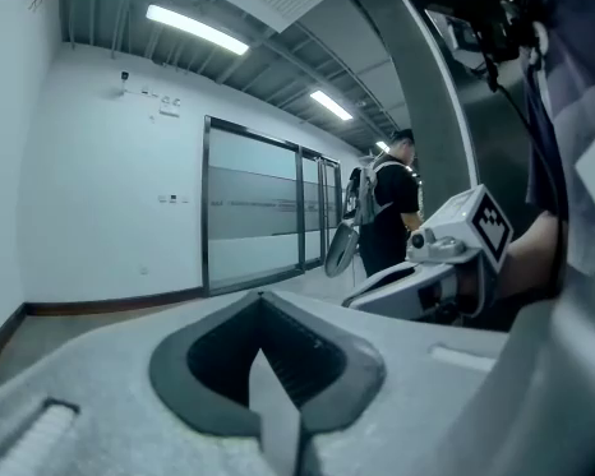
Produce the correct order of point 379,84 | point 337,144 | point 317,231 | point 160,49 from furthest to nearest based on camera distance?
point 337,144 → point 317,231 → point 379,84 → point 160,49

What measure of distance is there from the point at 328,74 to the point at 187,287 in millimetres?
3564

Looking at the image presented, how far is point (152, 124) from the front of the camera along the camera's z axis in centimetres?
156.3

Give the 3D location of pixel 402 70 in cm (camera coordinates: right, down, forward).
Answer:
(47.8, -66.1, 58.1)

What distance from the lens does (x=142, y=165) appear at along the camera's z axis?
1.578m

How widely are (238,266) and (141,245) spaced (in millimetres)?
1356

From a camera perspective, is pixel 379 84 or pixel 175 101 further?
pixel 379 84

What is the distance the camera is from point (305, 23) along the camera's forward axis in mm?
1106

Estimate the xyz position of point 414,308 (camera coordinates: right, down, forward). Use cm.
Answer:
(9.2, 5.7, 14.4)

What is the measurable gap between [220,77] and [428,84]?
9.127 ft

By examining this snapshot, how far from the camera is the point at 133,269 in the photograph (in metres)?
1.651

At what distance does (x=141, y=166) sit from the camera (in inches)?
61.80

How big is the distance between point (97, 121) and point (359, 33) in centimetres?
291.3

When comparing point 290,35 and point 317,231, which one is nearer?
point 290,35

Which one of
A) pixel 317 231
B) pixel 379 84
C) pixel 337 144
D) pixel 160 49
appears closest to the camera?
pixel 160 49

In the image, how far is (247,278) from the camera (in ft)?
9.453

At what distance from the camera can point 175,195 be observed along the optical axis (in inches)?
75.91

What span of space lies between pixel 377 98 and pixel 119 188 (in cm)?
367.9

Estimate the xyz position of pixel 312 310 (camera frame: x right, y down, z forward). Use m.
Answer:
(0.007, 0.033, 0.087)

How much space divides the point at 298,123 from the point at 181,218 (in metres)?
2.977

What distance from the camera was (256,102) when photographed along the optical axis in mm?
2663

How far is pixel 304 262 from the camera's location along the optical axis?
383.6 cm

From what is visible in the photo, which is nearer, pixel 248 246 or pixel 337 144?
pixel 248 246
